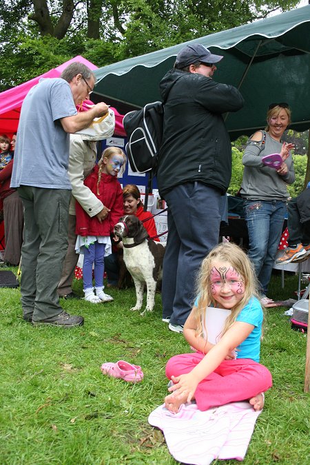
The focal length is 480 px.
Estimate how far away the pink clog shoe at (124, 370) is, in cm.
290.0
